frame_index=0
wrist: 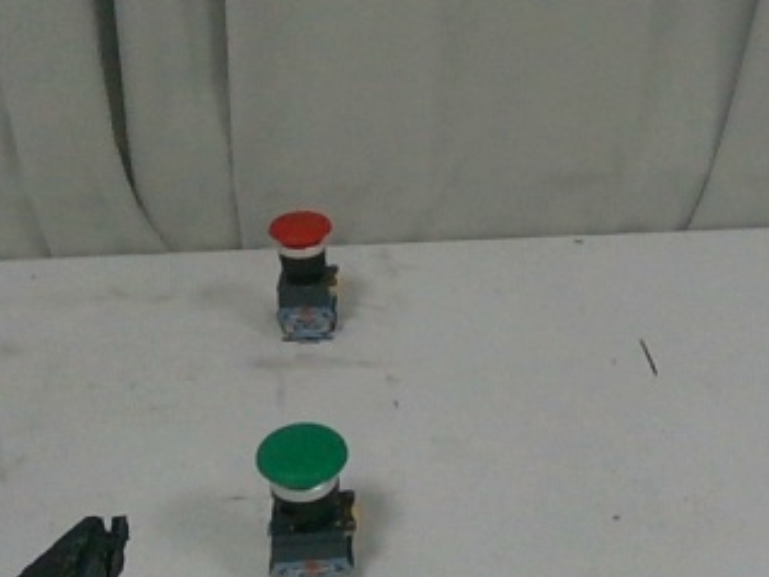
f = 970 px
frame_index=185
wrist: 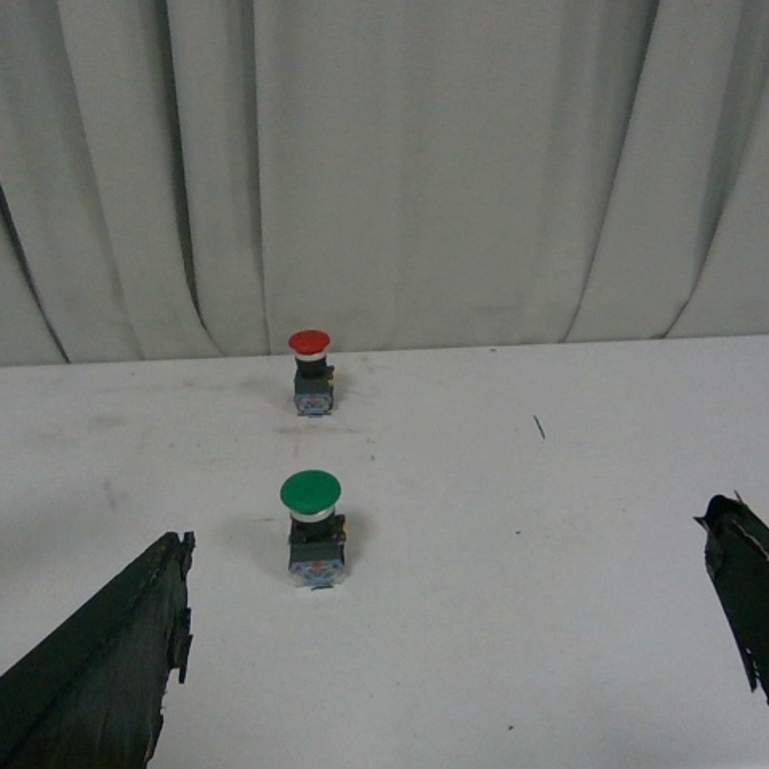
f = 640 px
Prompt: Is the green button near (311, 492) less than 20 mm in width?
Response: no

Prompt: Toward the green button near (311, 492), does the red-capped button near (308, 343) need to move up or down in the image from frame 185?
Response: down

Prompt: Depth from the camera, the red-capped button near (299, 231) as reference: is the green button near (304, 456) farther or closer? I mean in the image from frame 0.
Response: closer

